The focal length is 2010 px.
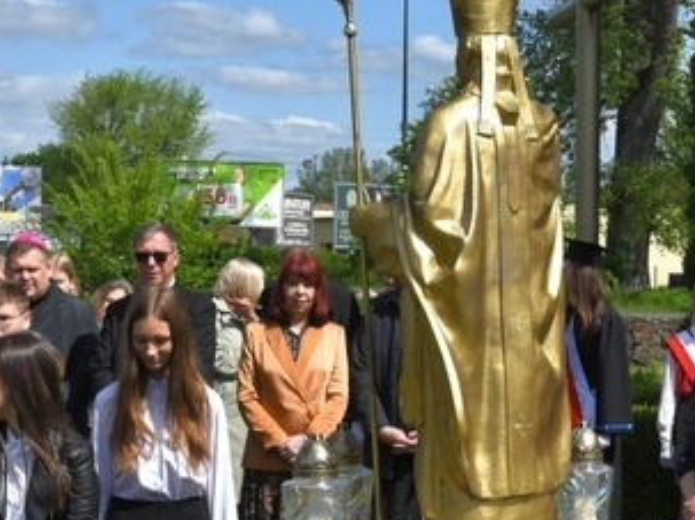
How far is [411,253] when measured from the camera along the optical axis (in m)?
4.92

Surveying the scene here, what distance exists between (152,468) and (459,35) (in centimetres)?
231

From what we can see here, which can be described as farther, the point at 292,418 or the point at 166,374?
the point at 292,418

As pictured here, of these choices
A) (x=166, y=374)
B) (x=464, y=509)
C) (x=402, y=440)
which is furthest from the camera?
(x=402, y=440)

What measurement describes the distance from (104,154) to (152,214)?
5.29 ft

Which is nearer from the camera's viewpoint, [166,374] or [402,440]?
[166,374]

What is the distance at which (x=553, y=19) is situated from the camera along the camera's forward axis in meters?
10.4

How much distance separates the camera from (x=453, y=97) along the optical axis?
16.6 feet

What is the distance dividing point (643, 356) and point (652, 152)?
29.4 feet

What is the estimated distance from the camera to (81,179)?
36.1 meters

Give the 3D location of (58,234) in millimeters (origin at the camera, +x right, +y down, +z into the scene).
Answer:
(-4964, -431, 35179)

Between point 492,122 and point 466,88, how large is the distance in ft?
0.42

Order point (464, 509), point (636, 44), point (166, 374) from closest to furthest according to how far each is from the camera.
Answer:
point (464, 509) < point (166, 374) < point (636, 44)

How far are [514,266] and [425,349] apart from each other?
302mm

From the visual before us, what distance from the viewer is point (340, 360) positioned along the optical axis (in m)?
9.83

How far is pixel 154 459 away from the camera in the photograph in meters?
6.73

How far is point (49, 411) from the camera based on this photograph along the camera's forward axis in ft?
21.8

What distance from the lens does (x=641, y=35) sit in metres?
32.6

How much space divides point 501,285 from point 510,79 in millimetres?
518

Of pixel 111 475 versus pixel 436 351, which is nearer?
pixel 436 351

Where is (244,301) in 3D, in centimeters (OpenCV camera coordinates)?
(-54, 22, 1056)

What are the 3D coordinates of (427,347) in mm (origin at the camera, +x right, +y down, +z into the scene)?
(198, 215, 4959)

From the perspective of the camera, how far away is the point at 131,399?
6.76 metres
